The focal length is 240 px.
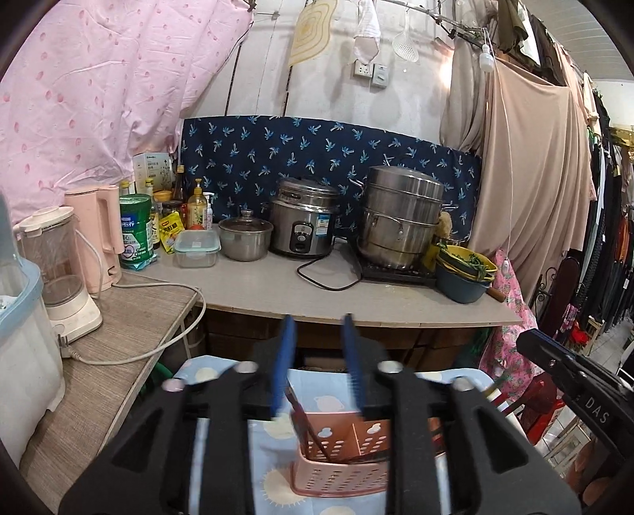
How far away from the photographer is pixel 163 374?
1.667 feet

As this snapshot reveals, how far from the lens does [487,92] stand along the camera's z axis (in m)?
0.79

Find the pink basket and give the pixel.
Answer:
(341, 472)

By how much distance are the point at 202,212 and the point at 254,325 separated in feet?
1.62

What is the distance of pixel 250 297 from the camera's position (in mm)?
595

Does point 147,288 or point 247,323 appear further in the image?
point 247,323

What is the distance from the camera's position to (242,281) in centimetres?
66.0

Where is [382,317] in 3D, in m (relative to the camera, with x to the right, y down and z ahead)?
(0.166, 0.156, 0.598)

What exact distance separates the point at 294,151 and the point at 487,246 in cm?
102.8

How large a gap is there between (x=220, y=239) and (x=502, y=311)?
1048mm

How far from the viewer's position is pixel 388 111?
40.19 inches

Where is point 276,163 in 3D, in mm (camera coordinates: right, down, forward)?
(-178, -403, 994)

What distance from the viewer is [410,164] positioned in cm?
100.6

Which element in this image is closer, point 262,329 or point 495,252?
point 262,329

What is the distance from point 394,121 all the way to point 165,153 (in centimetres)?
110.2

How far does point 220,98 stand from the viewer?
0.94 meters

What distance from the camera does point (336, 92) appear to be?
97.6 centimetres

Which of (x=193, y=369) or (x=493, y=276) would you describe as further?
(x=493, y=276)
